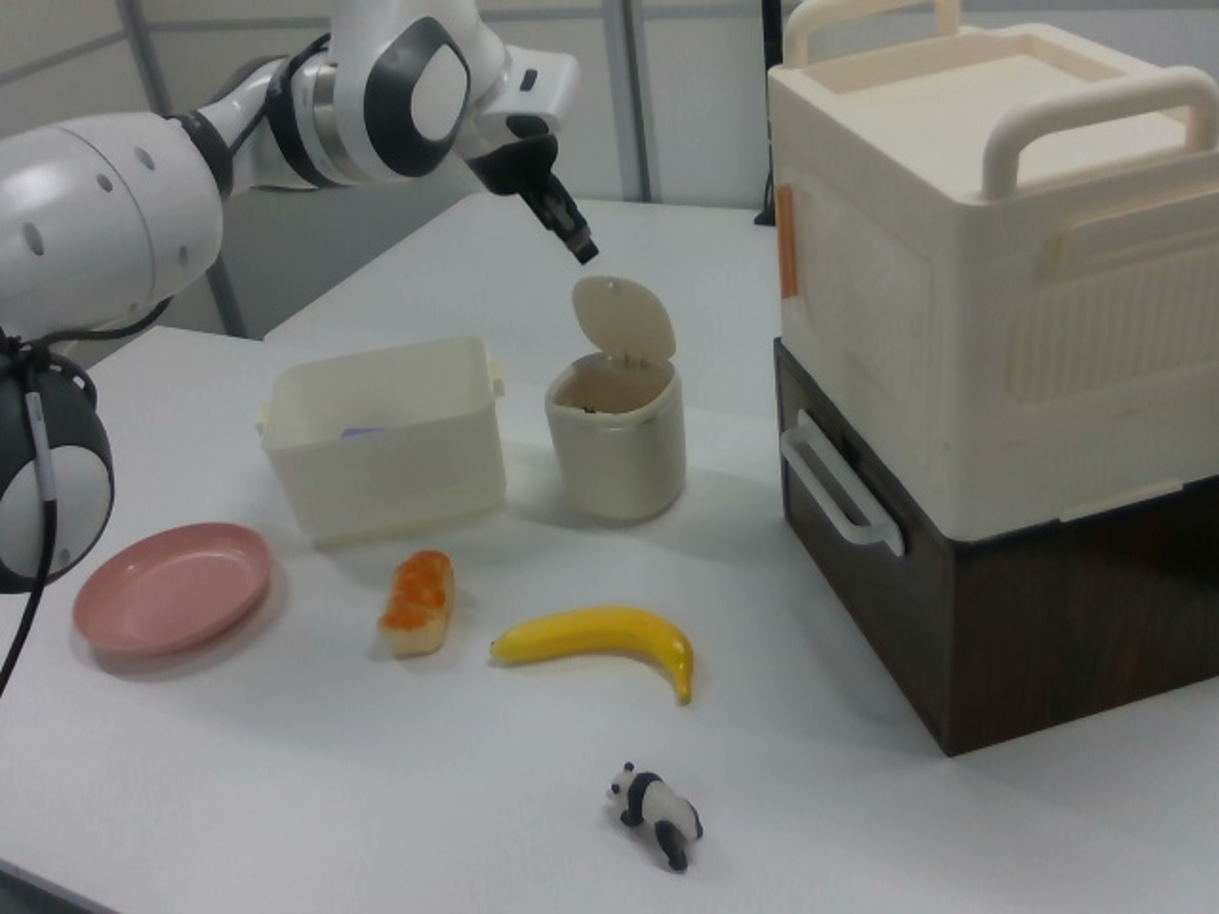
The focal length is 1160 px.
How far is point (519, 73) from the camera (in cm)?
89.9
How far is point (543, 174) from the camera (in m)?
0.966
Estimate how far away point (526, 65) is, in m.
0.903
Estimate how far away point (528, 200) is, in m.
1.000
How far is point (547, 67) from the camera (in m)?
0.898
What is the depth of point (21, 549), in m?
0.545
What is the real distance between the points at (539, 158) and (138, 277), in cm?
41.3
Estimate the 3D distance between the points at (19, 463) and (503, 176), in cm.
51.4
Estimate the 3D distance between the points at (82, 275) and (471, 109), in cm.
38.0
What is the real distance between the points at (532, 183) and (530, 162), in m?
0.019
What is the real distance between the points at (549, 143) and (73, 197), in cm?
45.4
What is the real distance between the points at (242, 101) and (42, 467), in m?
0.391
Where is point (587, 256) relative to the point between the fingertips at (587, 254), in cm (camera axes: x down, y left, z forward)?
0.5, 0.0, -1.7
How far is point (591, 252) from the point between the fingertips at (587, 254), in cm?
1.8
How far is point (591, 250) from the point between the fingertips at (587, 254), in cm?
1.9
